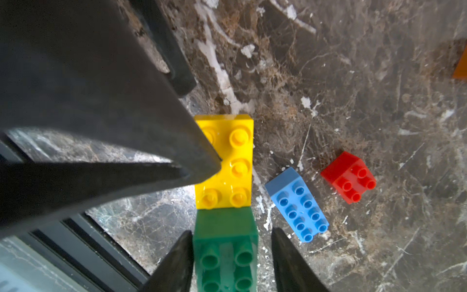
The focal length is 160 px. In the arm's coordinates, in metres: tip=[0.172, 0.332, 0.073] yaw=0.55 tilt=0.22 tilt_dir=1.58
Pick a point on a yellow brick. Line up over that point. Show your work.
Yellow brick: pixel (227, 130)
Where the gripper would land: (234, 238)
Error right in the image ~ -0.003 m
Error up in the image ~ 0.060 m
Image right, in the arm's axes = (cos(yaw), sin(yaw)) = (cos(0.55), sin(0.55)) = (0.853, 0.523)
Image up, in the arm's axes = (-sin(yaw), cos(yaw)) = (-0.523, 0.853)
Move = error right * image right + error up * image up = -0.003 * (0.853, 0.523) + 0.060 * (-0.523, 0.853) = (-0.034, 0.050) m
New position = tip + move = (0.172, 0.332) + (-0.034, 0.050) = (0.138, 0.382) m
Distance to move = sqrt((-0.034)**2 + 0.050**2) = 0.060 m
Lined up before the move (within 0.02 m)? 0.060 >= 0.02, so no
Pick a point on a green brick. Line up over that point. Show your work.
Green brick: pixel (226, 230)
Where the gripper would land: (234, 238)
Error right in the image ~ -0.005 m
Error up in the image ~ 0.013 m
Image right, in the arm's axes = (cos(yaw), sin(yaw)) = (cos(0.55), sin(0.55)) = (0.853, 0.523)
Image up, in the arm's axes = (-sin(yaw), cos(yaw)) = (-0.523, 0.853)
Move = error right * image right + error up * image up = -0.005 * (0.853, 0.523) + 0.013 * (-0.523, 0.853) = (-0.011, 0.008) m
New position = tip + move = (0.172, 0.332) + (-0.011, 0.008) = (0.161, 0.340) m
Distance to move = sqrt((-0.011)**2 + 0.008**2) = 0.014 m
Lined up before the move (within 0.02 m)? 0.014 < 0.02, so yes
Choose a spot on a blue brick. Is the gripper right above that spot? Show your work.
Blue brick: pixel (291, 195)
Where the gripper would land: (234, 238)
Error right in the image ~ 0.056 m
Error up in the image ~ -0.004 m
Image right, in the arm's axes = (cos(yaw), sin(yaw)) = (cos(0.55), sin(0.55)) = (0.853, 0.523)
Image up, in the arm's axes = (-sin(yaw), cos(yaw)) = (-0.523, 0.853)
Move = error right * image right + error up * image up = 0.056 * (0.853, 0.523) + (-0.004) * (-0.523, 0.853) = (0.050, 0.026) m
New position = tip + move = (0.172, 0.332) + (0.050, 0.026) = (0.222, 0.358) m
Distance to move = sqrt(0.050**2 + 0.026**2) = 0.056 m
Lined up (within 0.02 m)? 0.056 >= 0.02, so no
